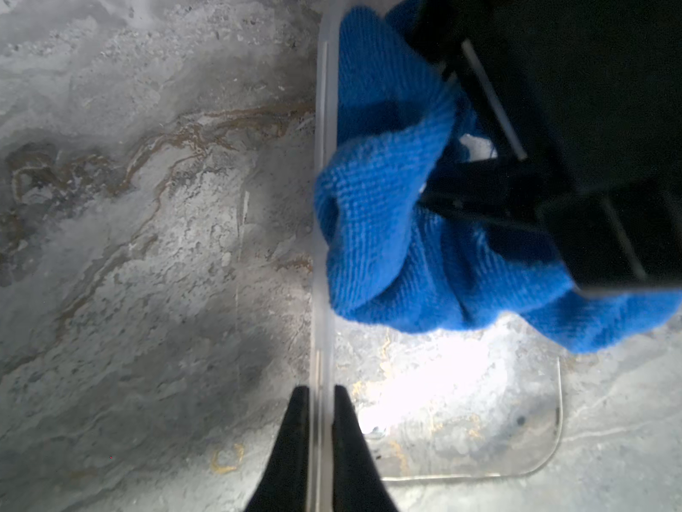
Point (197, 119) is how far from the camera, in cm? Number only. 12.7
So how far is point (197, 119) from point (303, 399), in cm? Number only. 12.0
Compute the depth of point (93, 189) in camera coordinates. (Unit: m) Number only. 0.116
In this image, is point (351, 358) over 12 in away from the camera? no
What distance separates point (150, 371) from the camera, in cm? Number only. 11.7
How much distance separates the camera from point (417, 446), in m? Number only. 0.138
